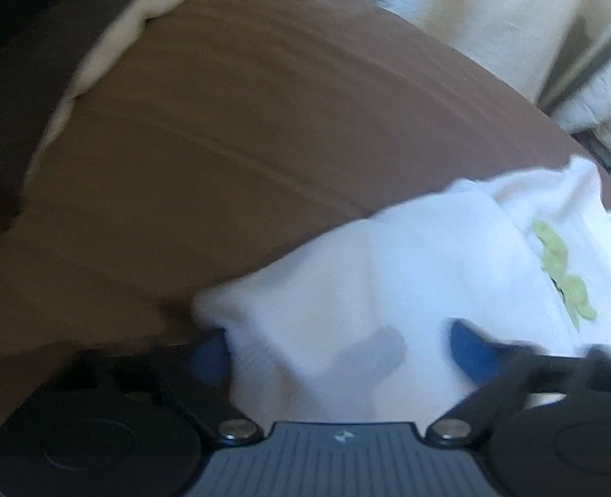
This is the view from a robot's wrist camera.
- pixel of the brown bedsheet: 240,131
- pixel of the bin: not in frame
